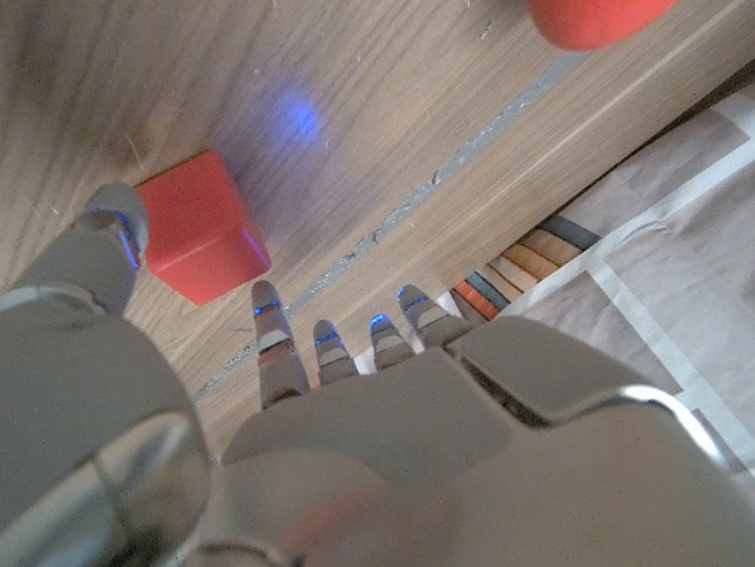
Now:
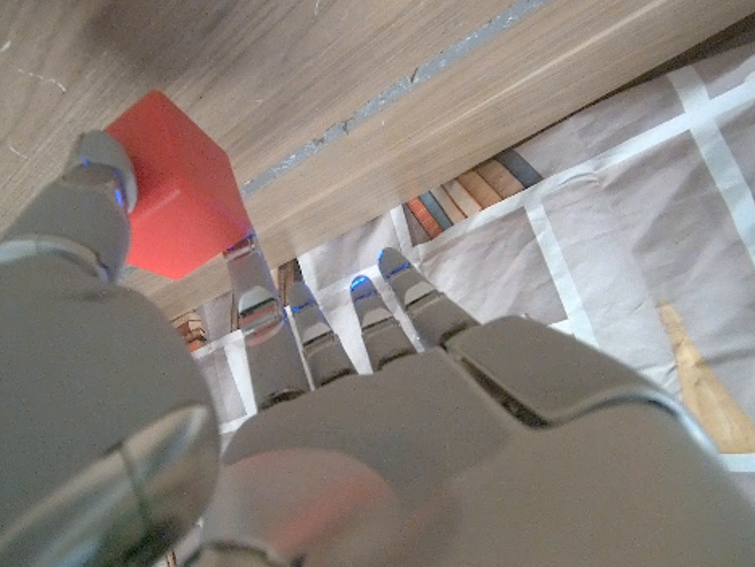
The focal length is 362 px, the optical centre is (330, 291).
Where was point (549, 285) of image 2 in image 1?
[645, 352]
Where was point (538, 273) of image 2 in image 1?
[626, 341]
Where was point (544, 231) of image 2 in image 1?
[620, 293]
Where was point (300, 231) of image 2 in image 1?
[349, 339]
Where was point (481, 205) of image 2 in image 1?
[537, 277]
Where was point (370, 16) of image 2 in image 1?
[380, 141]
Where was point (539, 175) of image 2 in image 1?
[595, 235]
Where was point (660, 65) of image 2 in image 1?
[699, 101]
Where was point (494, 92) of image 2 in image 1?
[522, 170]
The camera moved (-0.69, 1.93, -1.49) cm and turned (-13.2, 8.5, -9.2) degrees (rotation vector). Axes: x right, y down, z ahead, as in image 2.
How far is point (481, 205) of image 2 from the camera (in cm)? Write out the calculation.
Same point in image 1: (537, 277)
Lens distortion: small, but non-square pixels can throw off triangulation
Depth by eye ≈ 46.6 cm
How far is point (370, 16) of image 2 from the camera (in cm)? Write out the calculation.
Same point in image 1: (380, 141)
Lens distortion: small, but non-square pixels can throw off triangulation
Depth by eye ≈ 19.5 cm
